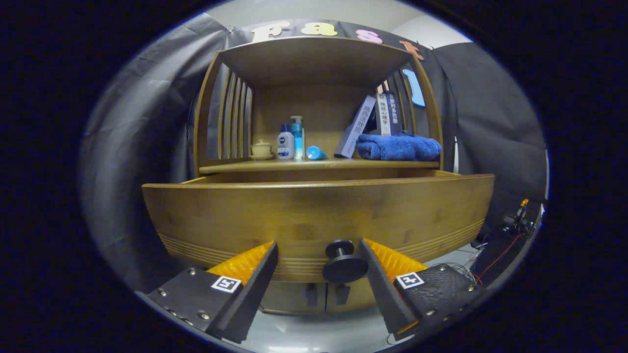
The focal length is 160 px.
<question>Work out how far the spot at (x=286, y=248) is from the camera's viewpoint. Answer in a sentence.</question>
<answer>In this image, the depth of the spot at (x=286, y=248) is roughly 14.6 centimetres.</answer>
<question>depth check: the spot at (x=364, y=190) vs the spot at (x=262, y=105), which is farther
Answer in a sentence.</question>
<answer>Between the spot at (x=364, y=190) and the spot at (x=262, y=105), the one lying at greater depth is the spot at (x=262, y=105).</answer>
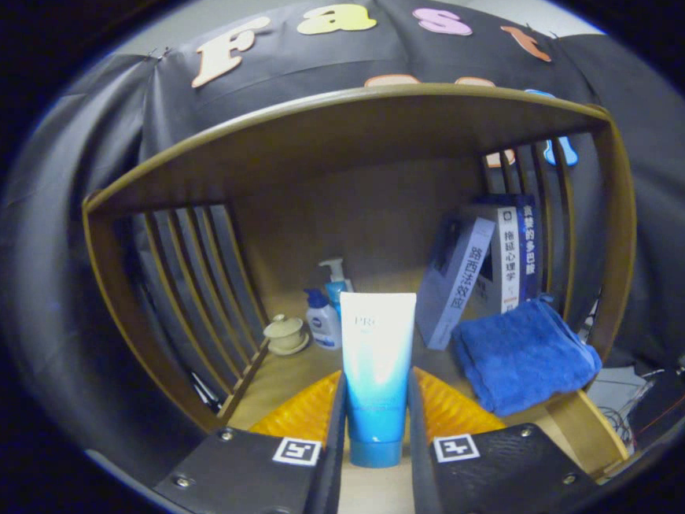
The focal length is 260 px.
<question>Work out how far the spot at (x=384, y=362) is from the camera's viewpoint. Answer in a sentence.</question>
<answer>In this image, the depth of the spot at (x=384, y=362) is roughly 11.4 centimetres.</answer>
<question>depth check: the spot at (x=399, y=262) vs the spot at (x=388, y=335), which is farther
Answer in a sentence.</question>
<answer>Between the spot at (x=399, y=262) and the spot at (x=388, y=335), the one lying at greater depth is the spot at (x=399, y=262).</answer>
